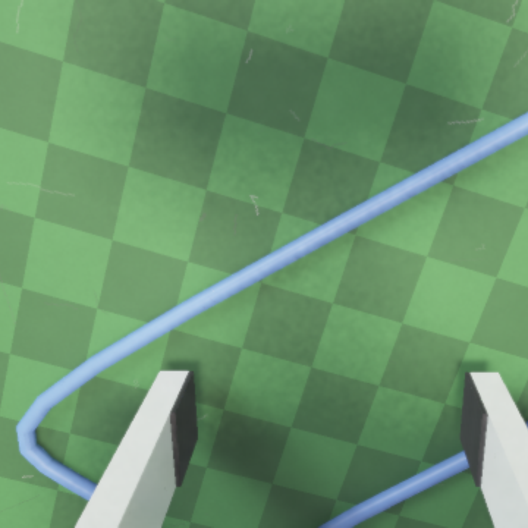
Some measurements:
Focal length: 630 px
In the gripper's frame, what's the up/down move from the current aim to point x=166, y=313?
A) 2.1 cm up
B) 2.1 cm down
A
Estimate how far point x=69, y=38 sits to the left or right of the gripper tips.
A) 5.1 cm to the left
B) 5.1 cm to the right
A
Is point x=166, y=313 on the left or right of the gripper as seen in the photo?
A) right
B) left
B
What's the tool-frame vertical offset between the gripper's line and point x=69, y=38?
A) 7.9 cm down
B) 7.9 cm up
B
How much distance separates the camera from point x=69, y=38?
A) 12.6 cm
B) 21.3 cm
A
